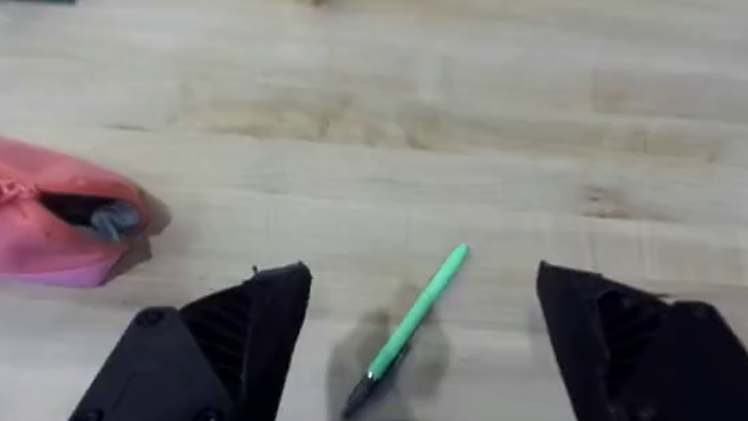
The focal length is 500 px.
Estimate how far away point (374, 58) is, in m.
0.415
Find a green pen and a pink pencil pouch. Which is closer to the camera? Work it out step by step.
Green pen: at (394, 346), depth ≈ 33.8 cm
Pink pencil pouch: at (63, 219), depth ≈ 30.0 cm
Depths: 30.0 < 33.8
Closer to the camera: pink pencil pouch
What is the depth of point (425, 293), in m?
0.351
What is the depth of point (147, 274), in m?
0.353
